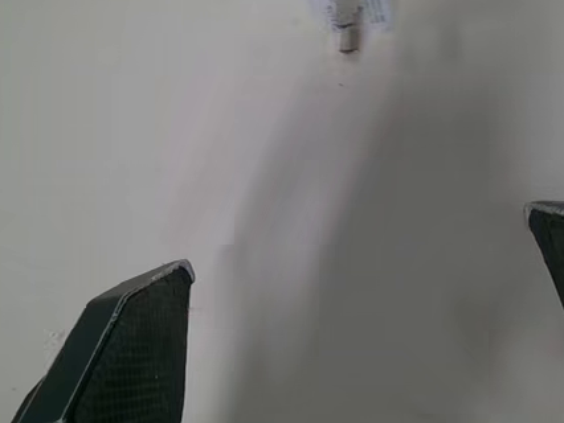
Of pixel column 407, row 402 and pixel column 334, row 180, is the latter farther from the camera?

yes

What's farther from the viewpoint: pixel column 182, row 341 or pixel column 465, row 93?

pixel column 465, row 93

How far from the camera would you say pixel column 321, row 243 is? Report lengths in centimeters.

13.9 centimeters

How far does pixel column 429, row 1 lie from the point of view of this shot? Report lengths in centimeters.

14.5 centimeters

